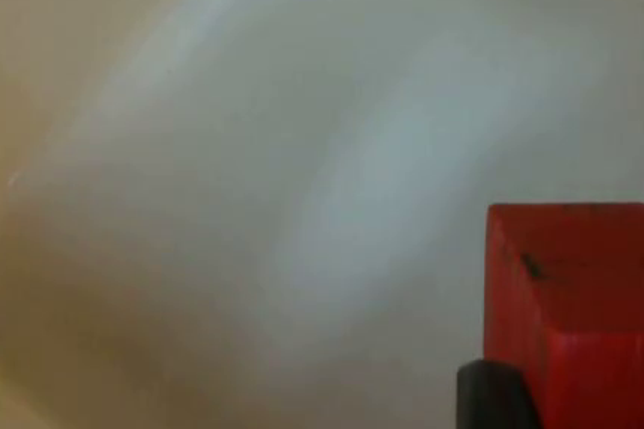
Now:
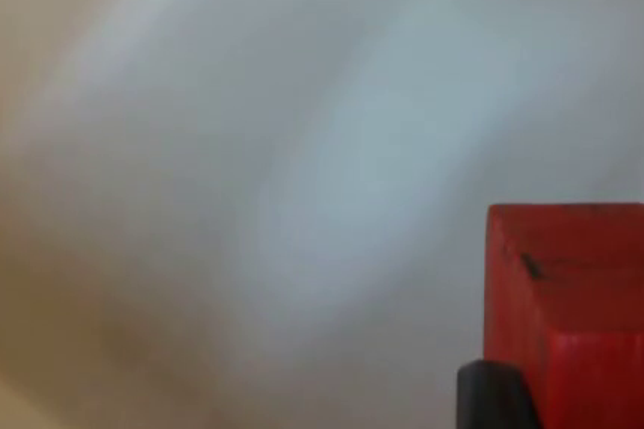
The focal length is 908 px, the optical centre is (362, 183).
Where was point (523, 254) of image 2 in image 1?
on the gripper
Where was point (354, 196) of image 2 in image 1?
[372, 226]
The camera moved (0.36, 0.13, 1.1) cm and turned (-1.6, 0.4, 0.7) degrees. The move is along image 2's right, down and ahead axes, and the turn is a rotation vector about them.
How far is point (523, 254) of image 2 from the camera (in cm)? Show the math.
Match in image 1: it moves with the camera, so can't triangulate
Estimated depth ≈ 12.2 cm
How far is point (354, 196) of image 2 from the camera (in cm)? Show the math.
Match in image 1: (372, 226)
Lens distortion: small
Corrected for the turn = (372, 226) rotated by (1.6, -0.4, -0.7) degrees = (366, 201)
Parallax in x = 366 − 354 = 12 px
Pixels from centre = 366 − 362 = 4 px
Depth = (focal length × move right − pixels from centre × move ahead) ÷ parallax = (908 × 0.36 − 4 × 1.1) ÷ 12 = (326.88 − 4.4) ÷ 12 = 322.48 ÷ 12 = 26.9 cm
